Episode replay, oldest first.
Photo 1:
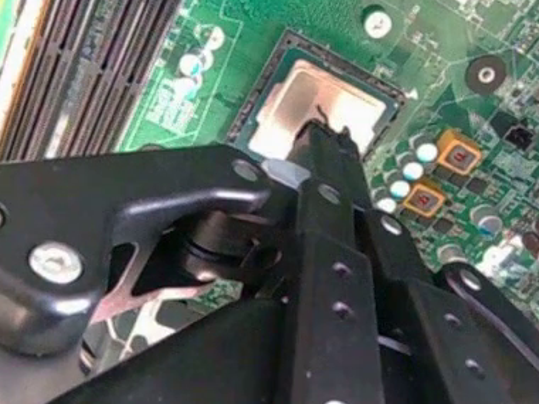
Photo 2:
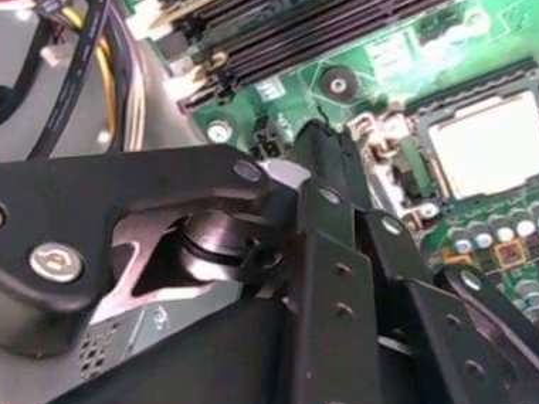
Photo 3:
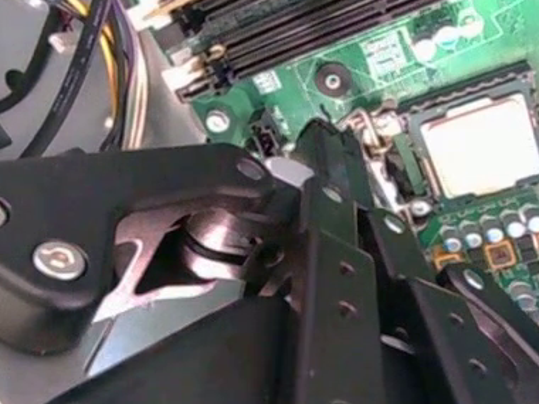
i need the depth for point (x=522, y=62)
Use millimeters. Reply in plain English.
Roughly 172 mm from the viewpoint.

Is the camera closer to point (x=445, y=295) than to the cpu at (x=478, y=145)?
Yes

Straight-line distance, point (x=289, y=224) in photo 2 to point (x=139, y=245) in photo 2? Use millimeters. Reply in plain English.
Estimated: 32 mm.

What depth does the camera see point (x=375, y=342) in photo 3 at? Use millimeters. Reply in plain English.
Roughly 80 mm.

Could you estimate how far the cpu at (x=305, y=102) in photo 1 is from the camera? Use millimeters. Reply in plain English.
The cpu at (x=305, y=102) in photo 1 sits about 166 mm away.

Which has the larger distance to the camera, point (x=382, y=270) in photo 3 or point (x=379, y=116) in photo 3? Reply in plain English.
It would be point (x=379, y=116) in photo 3.

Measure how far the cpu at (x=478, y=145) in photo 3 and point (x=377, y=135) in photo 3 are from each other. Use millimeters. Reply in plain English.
Around 33 mm, point to point.

